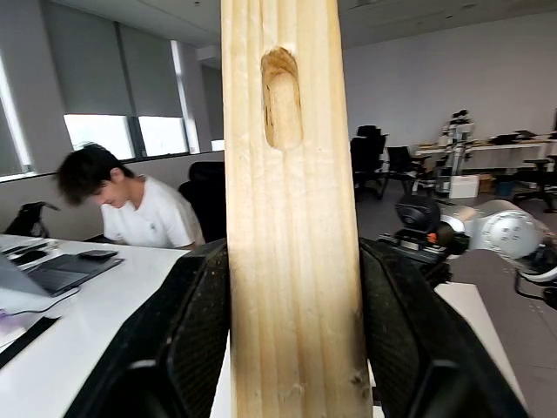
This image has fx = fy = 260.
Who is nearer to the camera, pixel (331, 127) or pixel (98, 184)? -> Pixel (331, 127).
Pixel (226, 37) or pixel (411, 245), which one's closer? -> Pixel (226, 37).
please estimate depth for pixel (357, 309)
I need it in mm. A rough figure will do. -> 77 millimetres.
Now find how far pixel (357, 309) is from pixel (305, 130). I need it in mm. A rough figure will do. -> 57 millimetres.
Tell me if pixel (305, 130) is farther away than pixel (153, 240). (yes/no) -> No.
